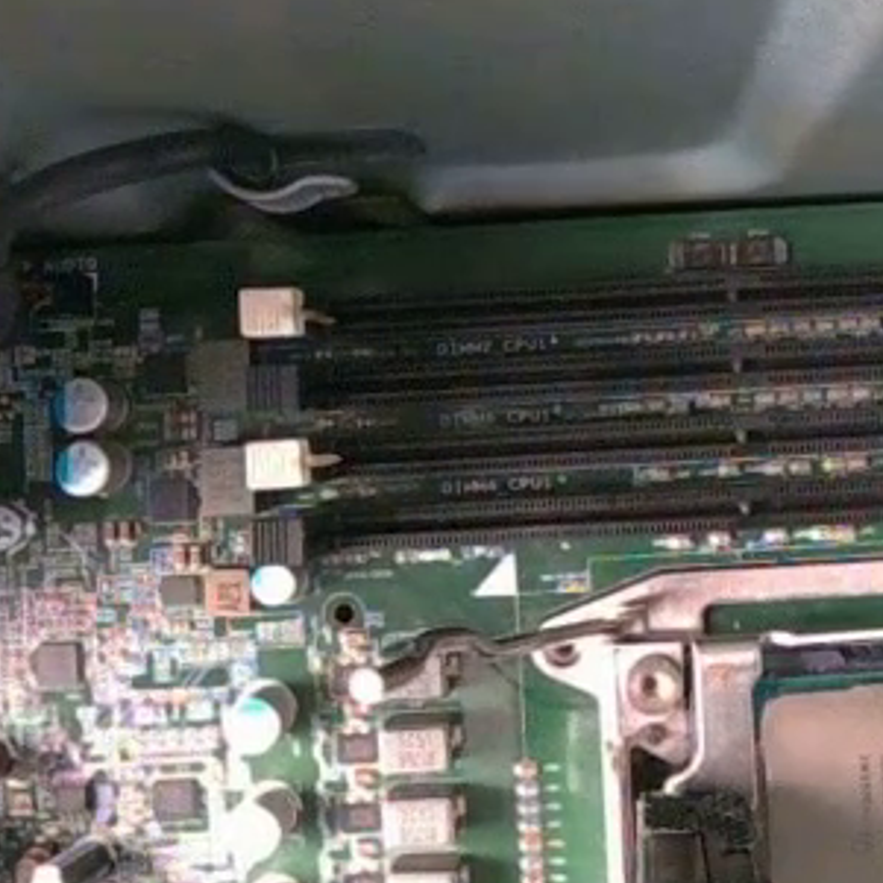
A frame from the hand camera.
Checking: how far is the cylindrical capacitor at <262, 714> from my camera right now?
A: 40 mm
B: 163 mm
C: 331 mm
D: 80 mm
B
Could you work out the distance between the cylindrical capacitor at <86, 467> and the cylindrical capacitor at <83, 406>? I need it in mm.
9 mm.
